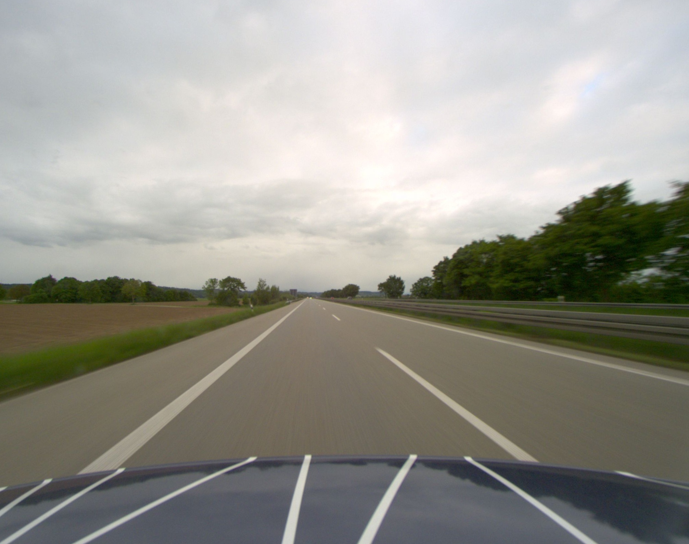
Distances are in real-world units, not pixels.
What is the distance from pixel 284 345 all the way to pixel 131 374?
489cm

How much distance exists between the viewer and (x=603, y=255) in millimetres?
36931

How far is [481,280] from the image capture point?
167ft

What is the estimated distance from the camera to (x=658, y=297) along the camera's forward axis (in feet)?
220

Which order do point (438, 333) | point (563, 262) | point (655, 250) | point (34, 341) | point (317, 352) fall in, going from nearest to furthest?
point (317, 352), point (438, 333), point (34, 341), point (655, 250), point (563, 262)

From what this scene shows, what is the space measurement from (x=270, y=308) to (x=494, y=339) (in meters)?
30.2

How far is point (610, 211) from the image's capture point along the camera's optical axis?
31452mm

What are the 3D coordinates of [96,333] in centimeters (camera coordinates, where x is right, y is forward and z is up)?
(-2649, 2983, -647)

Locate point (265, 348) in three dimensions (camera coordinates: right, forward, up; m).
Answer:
(-2.69, 10.00, -2.56)

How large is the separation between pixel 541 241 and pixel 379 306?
19422 mm

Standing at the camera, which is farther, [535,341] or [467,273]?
[467,273]

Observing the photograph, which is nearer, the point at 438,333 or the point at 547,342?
the point at 547,342

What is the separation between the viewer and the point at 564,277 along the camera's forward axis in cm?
3899

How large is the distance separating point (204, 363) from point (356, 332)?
7.33 meters

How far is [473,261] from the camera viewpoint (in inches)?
2140

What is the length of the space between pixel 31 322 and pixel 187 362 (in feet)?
174

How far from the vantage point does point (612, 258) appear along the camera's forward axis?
33469mm

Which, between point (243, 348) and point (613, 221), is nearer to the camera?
point (243, 348)

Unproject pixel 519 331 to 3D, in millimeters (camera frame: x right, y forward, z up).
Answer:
(6282, 12071, -2243)

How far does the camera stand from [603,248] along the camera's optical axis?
3073cm

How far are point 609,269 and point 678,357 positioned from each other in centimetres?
3199

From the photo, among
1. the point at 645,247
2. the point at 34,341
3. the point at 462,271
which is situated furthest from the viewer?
the point at 462,271

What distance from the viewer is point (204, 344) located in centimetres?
1109
